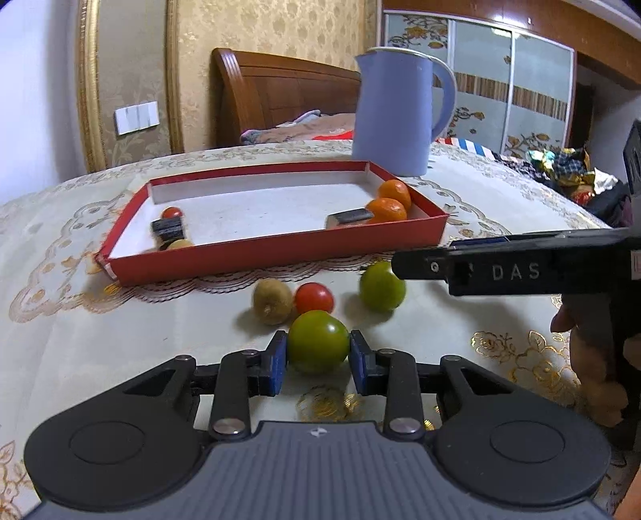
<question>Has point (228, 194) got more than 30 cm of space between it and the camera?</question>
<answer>Yes.</answer>
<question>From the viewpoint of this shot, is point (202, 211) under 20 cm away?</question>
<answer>No.</answer>
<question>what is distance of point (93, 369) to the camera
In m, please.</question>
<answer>0.145 m.</answer>
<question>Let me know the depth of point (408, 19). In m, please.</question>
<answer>2.556 m.</answer>
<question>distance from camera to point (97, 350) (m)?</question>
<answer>0.159 m.</answer>
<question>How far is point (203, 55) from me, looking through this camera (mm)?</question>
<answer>956 mm.</answer>
